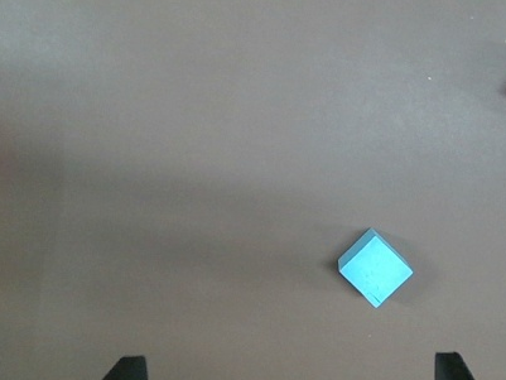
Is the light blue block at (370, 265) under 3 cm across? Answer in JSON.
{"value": false}
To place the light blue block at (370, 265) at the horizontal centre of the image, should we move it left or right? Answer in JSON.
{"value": "left"}
